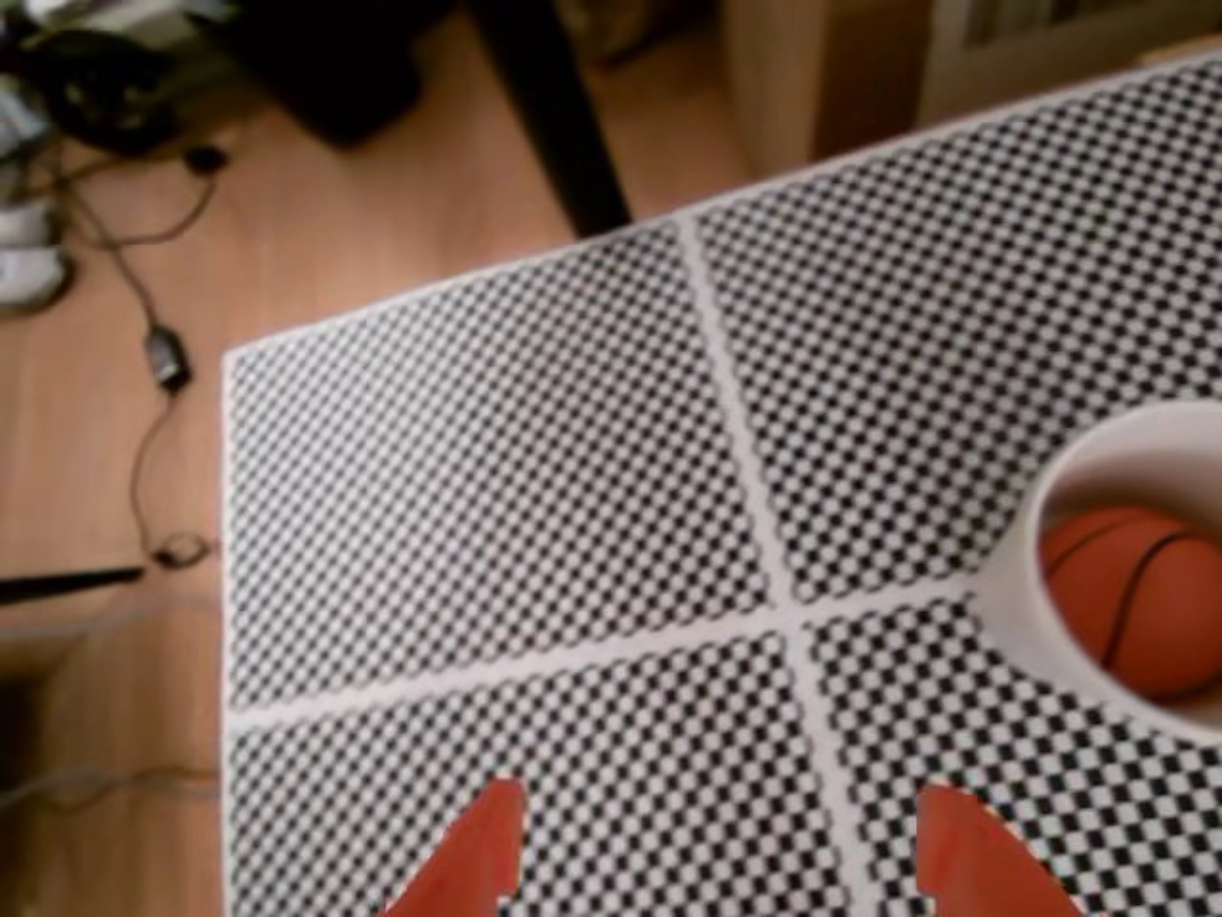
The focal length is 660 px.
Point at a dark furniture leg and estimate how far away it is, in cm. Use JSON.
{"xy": [554, 113], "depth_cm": 29.2}
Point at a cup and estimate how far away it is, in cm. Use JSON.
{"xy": [1028, 619], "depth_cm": 19.2}
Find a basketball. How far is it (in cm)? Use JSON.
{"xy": [1144, 598], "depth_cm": 19.3}
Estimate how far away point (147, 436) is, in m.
1.046
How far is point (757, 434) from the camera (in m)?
0.303
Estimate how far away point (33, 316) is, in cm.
116.8
